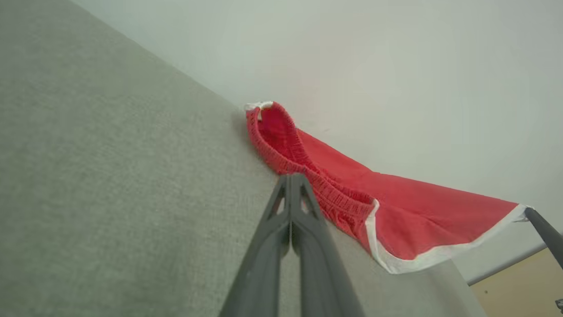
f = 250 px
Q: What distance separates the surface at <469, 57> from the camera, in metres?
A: It's 0.491 m away.
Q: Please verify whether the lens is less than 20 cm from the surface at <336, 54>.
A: No
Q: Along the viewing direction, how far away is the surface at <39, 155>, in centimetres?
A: The camera is 13.0 cm from the surface at <39, 155>.
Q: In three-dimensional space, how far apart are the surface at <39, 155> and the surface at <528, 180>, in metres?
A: Just about 1.051 m.
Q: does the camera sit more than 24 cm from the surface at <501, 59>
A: Yes
